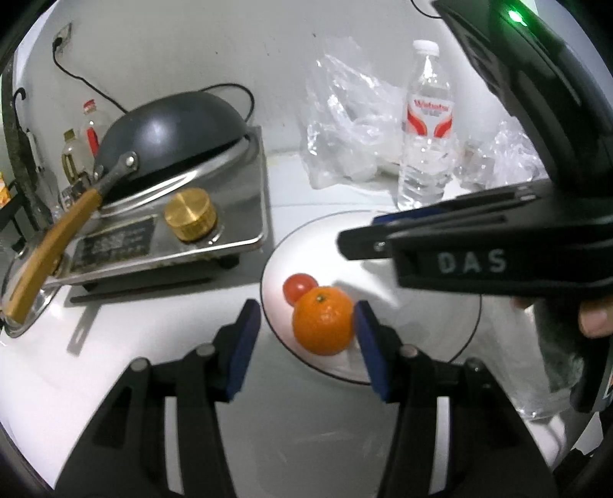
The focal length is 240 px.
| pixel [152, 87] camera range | 38.4 centimeters |
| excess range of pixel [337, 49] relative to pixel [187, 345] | 11.5 centimeters |
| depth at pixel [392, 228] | 10.0 centimeters |
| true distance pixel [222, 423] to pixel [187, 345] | 7.6 centimeters |
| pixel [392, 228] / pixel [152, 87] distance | 63.3 centimeters |
